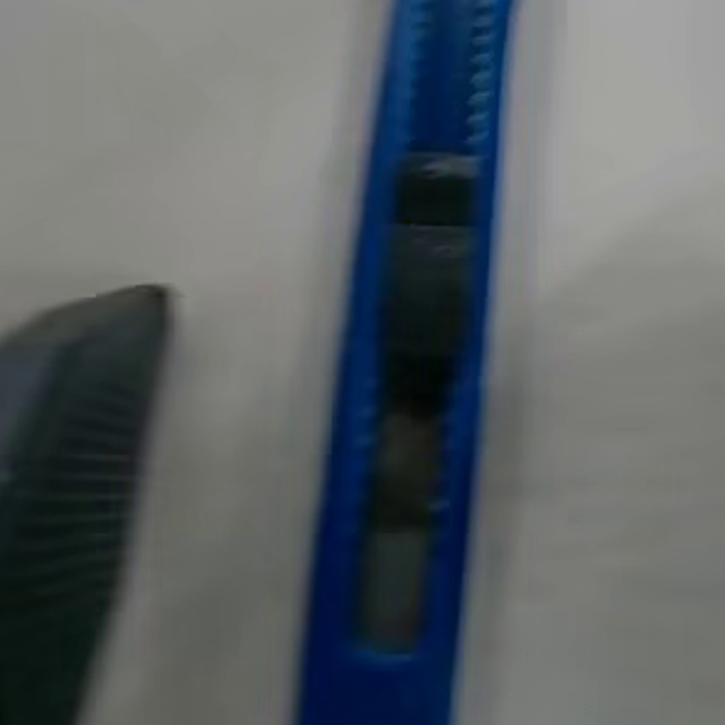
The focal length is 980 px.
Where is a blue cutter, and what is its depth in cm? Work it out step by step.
Location: (379, 657)
Opposite edges: (347, 303), (484, 317)
Size in pixels = sqrt((484 - 347)^2 + (317 - 303)^2) = 138 px
Real size ≈ 1.3 cm
Depth = focal length * real size / size in pixels = 980 * 1.3 / 138 = 9.2 cm
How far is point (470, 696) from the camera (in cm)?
8.7
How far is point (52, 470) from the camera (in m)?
0.071
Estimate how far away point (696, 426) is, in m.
0.095
